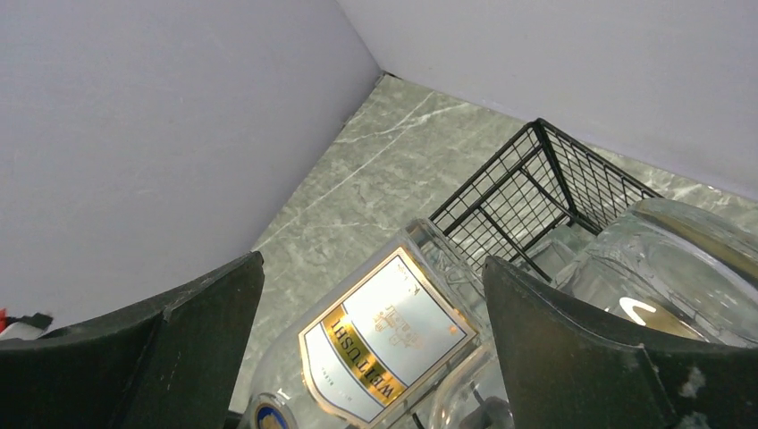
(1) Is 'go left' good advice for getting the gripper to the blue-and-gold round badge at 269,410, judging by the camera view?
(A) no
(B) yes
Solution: (B) yes
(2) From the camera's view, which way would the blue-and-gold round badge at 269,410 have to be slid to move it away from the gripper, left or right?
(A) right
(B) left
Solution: (B) left
